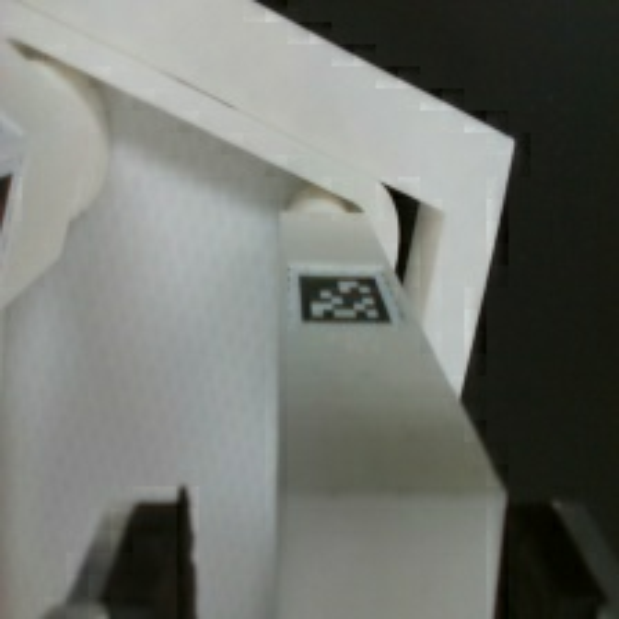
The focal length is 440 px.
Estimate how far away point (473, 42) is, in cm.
17.6
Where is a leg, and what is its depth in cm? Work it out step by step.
Pixel: (332, 415)
Edge pixels: (283, 407), (462, 410)
Size in the image = sqrt((462 - 283)**2 + (410 - 407)**2) = 179 px
Actual size ~ 3.0 cm
Distance from the camera = focal length * actual size / size in the image = 440 * 3.0 / 179 = 7.4 cm
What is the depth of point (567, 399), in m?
0.205
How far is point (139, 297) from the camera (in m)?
0.184
